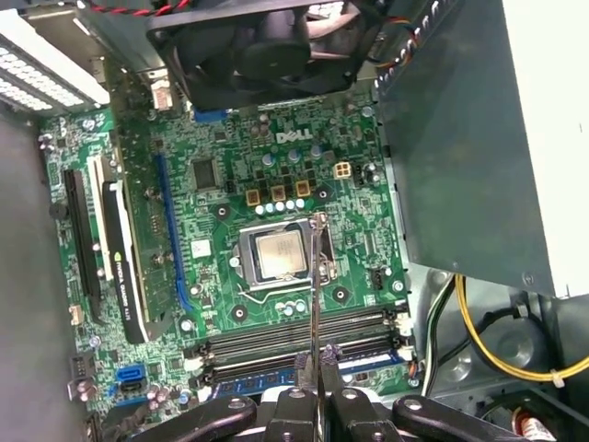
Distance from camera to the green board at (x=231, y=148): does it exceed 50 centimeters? No.
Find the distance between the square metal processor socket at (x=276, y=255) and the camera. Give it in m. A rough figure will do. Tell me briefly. Along the camera's viewing axis, the square metal processor socket at (x=276, y=255) is 0.26 meters out.
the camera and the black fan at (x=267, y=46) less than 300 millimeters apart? Yes.
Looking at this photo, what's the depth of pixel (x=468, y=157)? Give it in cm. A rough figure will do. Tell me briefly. Pixel (x=468, y=157) has a depth from the camera of 17 centimeters.
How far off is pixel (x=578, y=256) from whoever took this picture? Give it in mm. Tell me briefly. Pixel (x=578, y=256) has a depth from the camera of 132 millimeters.
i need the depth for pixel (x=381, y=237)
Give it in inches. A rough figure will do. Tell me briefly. Measured from the camera, pixel (x=381, y=237) is 11 inches away.
